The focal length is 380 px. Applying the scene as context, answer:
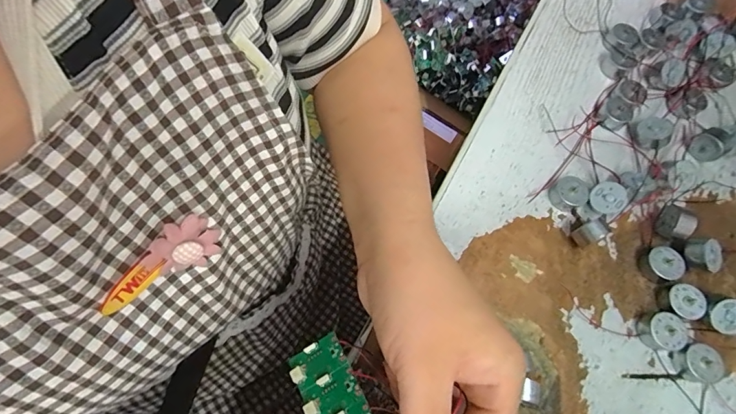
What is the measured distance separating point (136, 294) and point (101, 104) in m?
0.098

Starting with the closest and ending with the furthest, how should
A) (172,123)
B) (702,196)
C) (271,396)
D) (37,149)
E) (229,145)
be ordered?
1. (37,149)
2. (172,123)
3. (229,145)
4. (702,196)
5. (271,396)

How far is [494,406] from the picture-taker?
168 mm

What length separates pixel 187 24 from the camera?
16.0 centimetres

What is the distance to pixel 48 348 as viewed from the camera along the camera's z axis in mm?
170

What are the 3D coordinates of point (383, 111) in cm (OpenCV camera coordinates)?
(1.0, -6.2, 24.8)

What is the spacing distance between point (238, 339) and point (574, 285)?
28.2 centimetres

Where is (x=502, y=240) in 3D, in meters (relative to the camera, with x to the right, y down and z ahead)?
(0.098, 0.025, 0.277)

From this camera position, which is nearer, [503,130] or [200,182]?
[200,182]

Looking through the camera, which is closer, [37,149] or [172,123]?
[37,149]

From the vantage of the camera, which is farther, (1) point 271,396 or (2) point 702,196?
(1) point 271,396

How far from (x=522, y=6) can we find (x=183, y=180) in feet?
2.061

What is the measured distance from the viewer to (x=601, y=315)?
0.852 feet

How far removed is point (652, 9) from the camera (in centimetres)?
35.9

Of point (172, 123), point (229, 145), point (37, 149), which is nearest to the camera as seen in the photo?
point (37, 149)

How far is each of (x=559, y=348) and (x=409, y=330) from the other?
14.6 centimetres

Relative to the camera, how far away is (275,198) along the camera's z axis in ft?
0.755

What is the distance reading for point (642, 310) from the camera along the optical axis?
0.854ft

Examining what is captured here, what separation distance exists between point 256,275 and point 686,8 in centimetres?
44.2

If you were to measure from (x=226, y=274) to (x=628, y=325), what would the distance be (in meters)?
0.267

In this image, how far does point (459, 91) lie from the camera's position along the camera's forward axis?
53.1 centimetres

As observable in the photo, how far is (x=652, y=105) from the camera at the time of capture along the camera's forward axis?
337 mm

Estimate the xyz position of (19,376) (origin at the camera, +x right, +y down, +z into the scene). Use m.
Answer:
(-0.153, 0.074, 0.166)
